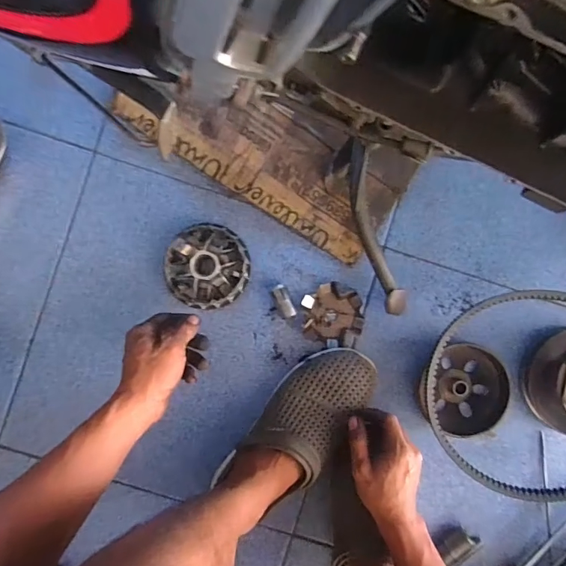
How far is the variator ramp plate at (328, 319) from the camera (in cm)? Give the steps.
Edge pixels: (330, 282), (330, 346)
Actual size ≈ 8.5 cm
Size in pixels = 346 − 282 = 64 px
Focal length ≈ 430 px
Depth = focal length × actual size ÷ size in pixels = 430 × 8.5 ÷ 64 = 57.1 cm
